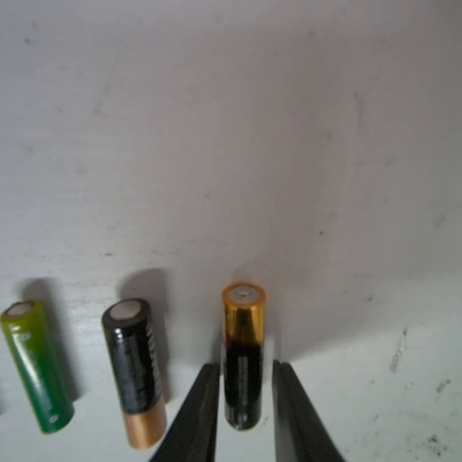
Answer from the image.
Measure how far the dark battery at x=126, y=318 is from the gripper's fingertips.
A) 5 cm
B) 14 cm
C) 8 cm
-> A
